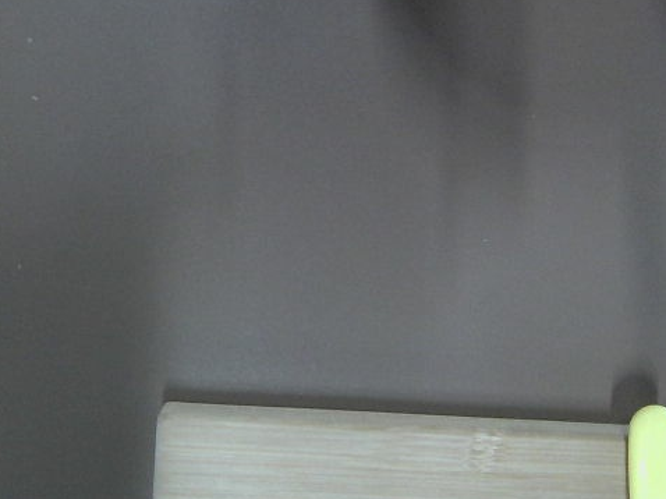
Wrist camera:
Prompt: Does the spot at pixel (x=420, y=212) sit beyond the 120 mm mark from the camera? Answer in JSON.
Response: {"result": true}

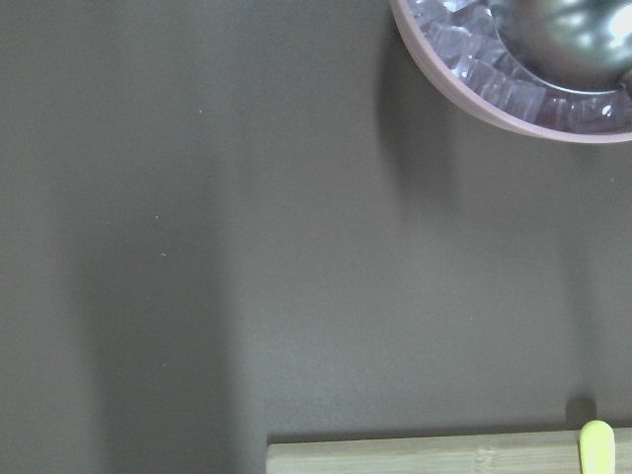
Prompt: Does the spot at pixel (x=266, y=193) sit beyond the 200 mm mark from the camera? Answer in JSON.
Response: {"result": true}

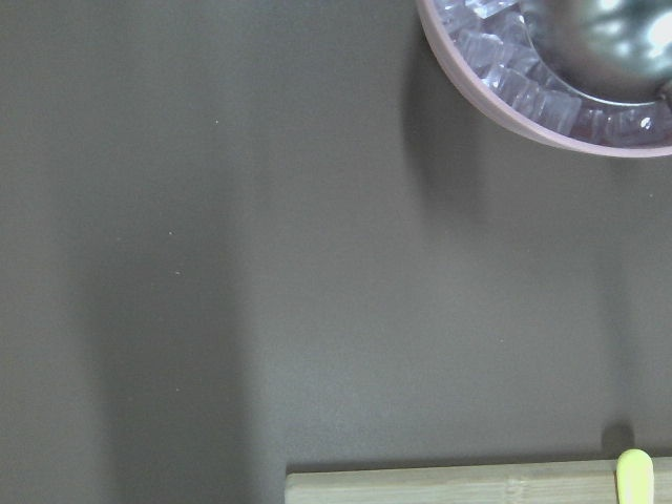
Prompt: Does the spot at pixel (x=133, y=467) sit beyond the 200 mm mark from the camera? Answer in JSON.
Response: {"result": true}

